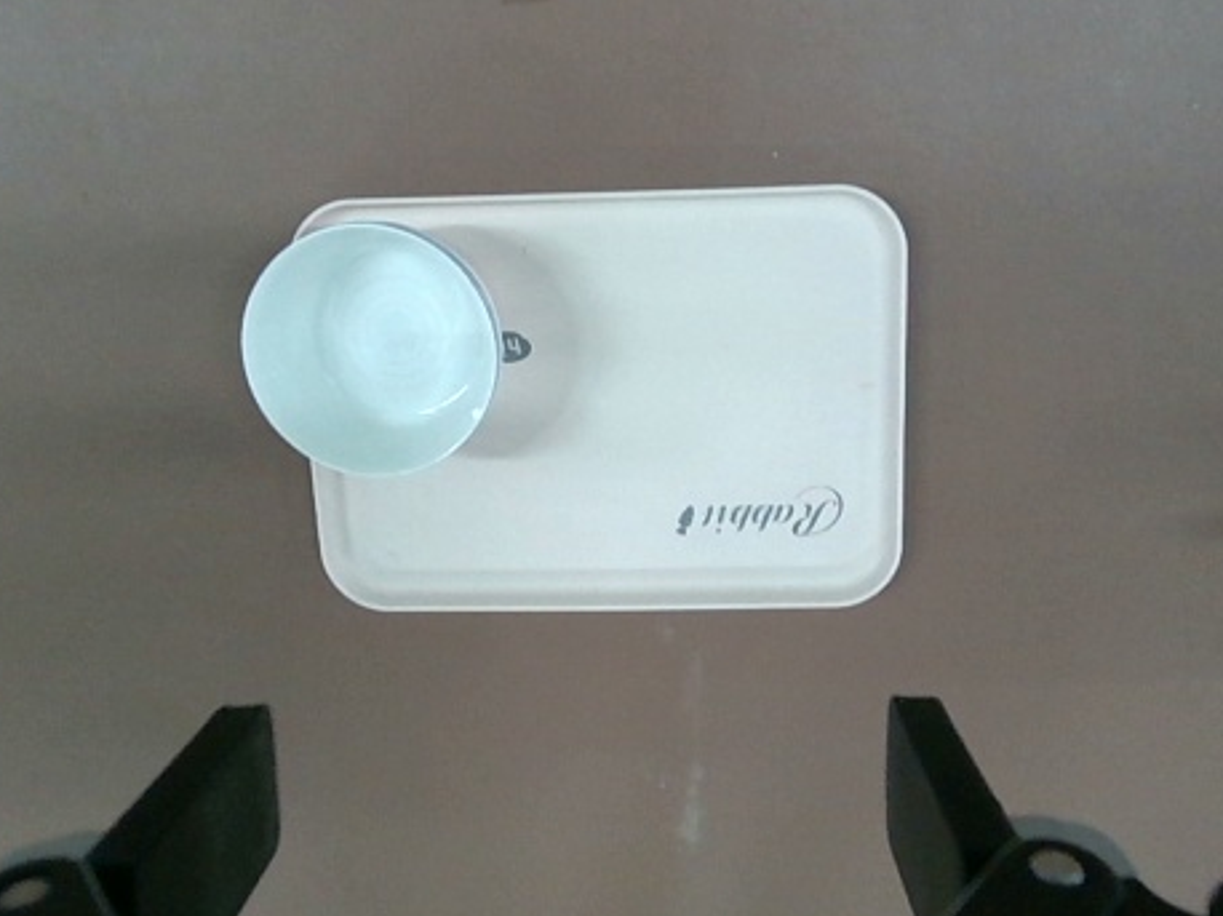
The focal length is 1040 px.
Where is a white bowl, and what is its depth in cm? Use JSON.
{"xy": [367, 329], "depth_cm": 51.9}
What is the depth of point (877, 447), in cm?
53.5
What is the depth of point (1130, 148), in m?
0.50
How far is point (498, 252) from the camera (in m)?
0.52
